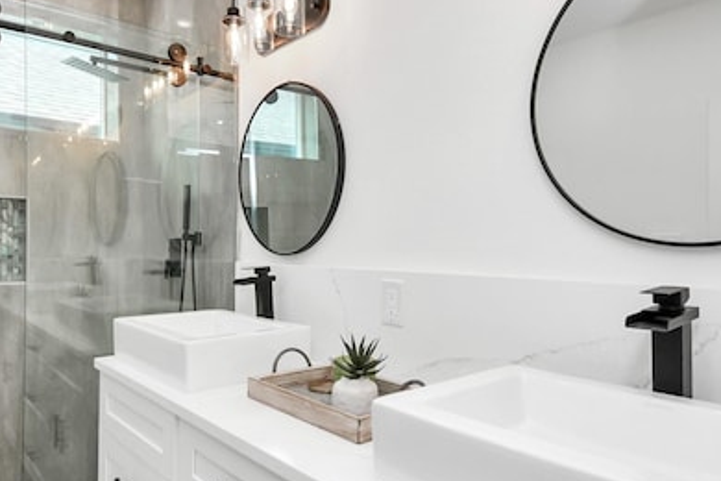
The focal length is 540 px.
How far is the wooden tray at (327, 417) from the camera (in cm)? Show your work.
Edge pixels: (247, 394), (403, 386)
Physical size ≈ 34.6 cm
Apparent size = √((403 - 247)² + (394 - 386)²) = 156 px
Depth = focal length · physical size / apparent size = 540 · 34.6 / 156 = 119.8 cm
